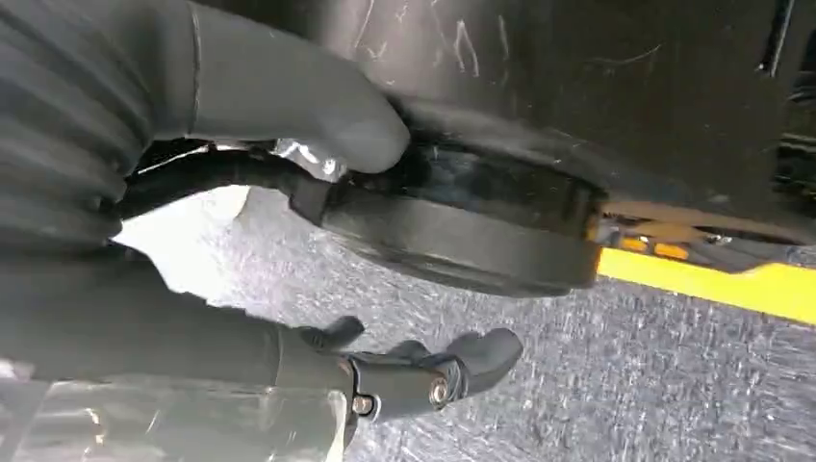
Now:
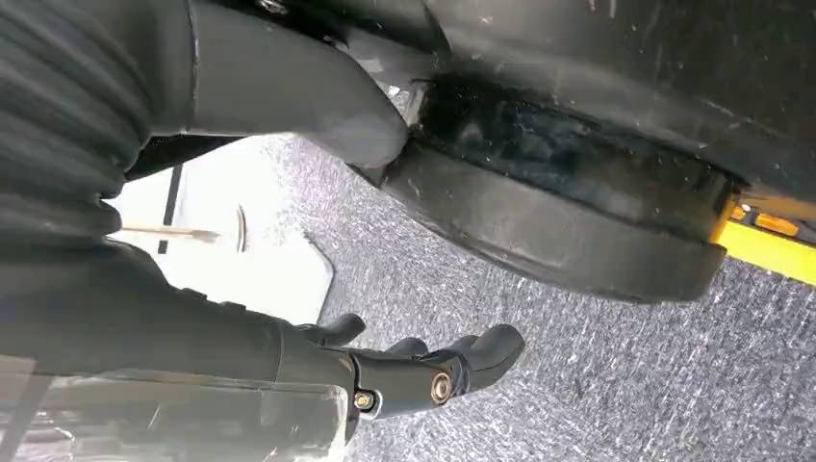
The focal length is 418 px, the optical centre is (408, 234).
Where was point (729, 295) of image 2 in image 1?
[649, 319]
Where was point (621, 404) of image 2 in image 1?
[578, 443]
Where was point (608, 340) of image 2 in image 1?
[556, 380]
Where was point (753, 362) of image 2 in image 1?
[681, 378]
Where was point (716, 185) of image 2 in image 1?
[582, 197]
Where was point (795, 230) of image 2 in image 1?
[686, 254]
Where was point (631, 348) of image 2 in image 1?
[578, 384]
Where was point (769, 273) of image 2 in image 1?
[676, 295]
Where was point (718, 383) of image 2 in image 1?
[657, 404]
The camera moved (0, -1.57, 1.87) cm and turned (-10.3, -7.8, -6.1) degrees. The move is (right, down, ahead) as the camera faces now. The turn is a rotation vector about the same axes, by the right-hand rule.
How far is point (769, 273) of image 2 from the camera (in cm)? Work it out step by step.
Match in image 1: (676, 295)
Lens distortion: small
Corrected for the turn = (676, 295) rotated by (10.3, 7.8, 6.1) degrees = (754, 256)
Shift in y = 256 − 273 = -17 px
Pixels from centre = 256 − 234 = 22 px
Depth = (focal length × move down − pixels from centre × move ahead) ÷ shift = (418 × (-1.57) − 22 × 1.87) ÷ (-17) = (-656.26 − 41.14) ÷ (-17) = -697.4 ÷ (-17) = 41.0 cm
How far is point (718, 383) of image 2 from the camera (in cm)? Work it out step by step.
Match in image 1: (657, 404)
Lens distortion: small
Corrected for the turn = (657, 404) rotated by (10.3, 7.8, 6.1) degrees = (705, 361)
Shift in y = 361 − 383 = -22 px
Pixels from centre = 361 − 234 = 127 px
Depth = (focal length × move down − pixels from centre × move ahead) ÷ shift = (418 × (-1.57) − 127 × 1.87) ÷ (-22) = (-656.26 − 237.49) ÷ (-22) = -893.75 ÷ (-22) = 40.6 cm
